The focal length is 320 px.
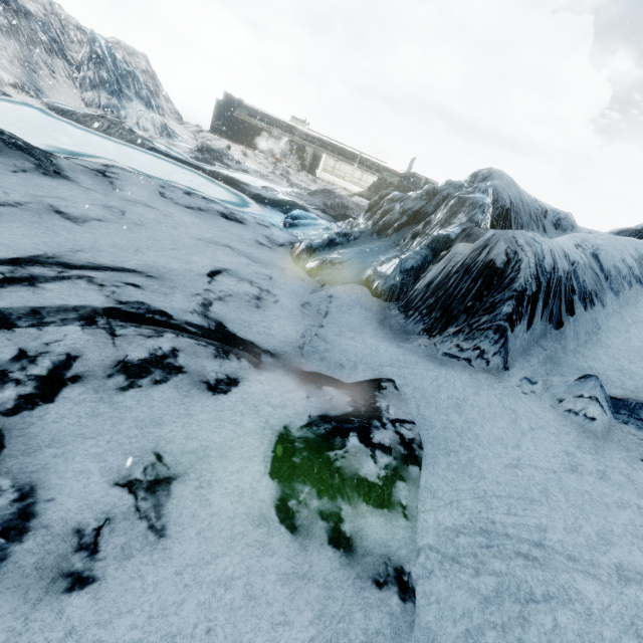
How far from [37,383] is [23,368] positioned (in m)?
0.23

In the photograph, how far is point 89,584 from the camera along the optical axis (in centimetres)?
217

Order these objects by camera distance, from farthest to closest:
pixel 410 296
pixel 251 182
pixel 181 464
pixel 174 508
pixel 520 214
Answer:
pixel 251 182 > pixel 520 214 > pixel 410 296 > pixel 181 464 > pixel 174 508

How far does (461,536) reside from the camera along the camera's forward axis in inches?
127

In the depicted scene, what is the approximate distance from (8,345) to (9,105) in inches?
863

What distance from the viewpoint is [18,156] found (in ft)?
28.6

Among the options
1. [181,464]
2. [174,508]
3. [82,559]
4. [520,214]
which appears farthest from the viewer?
[520,214]

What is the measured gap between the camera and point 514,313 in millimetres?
5645

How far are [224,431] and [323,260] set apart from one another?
23.6 feet

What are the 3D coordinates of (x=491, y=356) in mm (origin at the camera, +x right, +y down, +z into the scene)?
(2919, 594, 5512)

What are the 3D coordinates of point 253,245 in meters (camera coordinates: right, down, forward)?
(-2.26, -2.53, 10.73)

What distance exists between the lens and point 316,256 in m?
10.5

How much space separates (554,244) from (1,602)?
865cm

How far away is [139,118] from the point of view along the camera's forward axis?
84.1ft

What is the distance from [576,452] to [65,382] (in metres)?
6.00

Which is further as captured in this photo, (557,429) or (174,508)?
(557,429)

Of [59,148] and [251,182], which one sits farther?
[251,182]

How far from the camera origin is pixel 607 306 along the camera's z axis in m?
6.86

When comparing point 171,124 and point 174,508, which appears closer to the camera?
point 174,508

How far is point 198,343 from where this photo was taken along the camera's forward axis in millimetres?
4414

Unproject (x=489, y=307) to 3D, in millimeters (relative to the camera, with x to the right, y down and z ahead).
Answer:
(3094, -249, 5910)

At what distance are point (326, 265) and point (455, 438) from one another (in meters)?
6.74

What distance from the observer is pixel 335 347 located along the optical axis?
610 centimetres
